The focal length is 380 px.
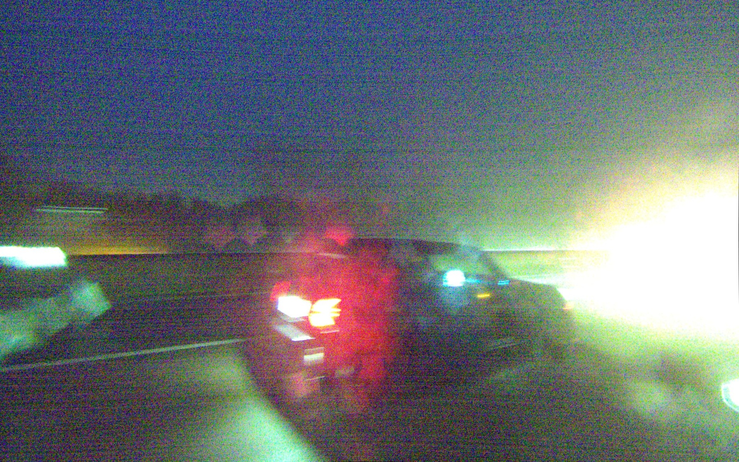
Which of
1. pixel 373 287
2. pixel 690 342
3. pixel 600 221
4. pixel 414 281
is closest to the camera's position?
pixel 373 287

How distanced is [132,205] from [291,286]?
19956 millimetres

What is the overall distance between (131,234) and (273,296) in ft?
66.5

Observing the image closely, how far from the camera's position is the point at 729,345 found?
17.5ft

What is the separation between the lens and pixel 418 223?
164 ft

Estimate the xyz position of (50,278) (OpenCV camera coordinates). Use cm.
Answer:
(-672, 90, 792)

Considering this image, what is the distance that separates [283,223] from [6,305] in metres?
33.3

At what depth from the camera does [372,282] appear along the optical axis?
3.42 m

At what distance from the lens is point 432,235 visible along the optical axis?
49.5m

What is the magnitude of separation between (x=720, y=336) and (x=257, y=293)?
6890 mm

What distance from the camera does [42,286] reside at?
25.7ft

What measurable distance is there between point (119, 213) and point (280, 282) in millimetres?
20306

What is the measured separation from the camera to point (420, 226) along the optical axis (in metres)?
49.9

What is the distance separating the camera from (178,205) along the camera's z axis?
20683 millimetres

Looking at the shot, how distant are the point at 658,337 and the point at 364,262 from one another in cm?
510

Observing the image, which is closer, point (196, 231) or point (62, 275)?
point (196, 231)

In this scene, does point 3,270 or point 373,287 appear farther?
point 3,270

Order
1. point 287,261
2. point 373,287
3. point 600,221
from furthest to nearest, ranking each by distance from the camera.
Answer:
point 600,221
point 373,287
point 287,261

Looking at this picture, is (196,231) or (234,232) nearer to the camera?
(196,231)

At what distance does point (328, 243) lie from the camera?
3424 mm

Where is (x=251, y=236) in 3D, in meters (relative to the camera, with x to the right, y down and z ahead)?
(-1.09, 0.02, 3.41)

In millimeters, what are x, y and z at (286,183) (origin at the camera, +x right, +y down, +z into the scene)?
(-9132, -5132, 40370)

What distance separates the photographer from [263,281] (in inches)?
127
